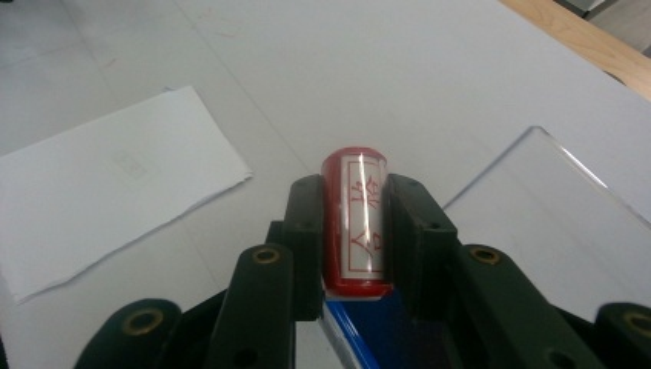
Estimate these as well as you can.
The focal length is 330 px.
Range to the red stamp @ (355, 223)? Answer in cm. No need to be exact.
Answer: approx. 9 cm
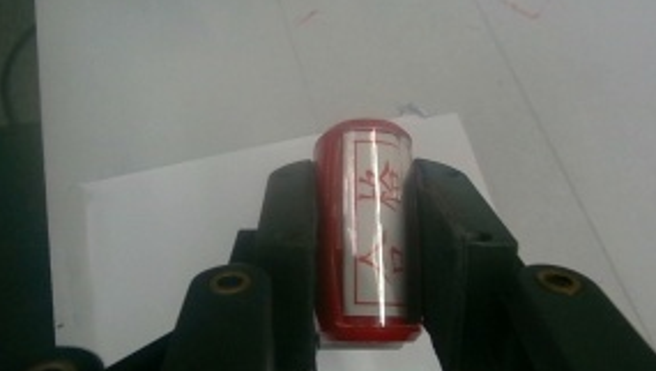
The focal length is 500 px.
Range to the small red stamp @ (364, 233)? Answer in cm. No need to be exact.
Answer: approx. 9 cm
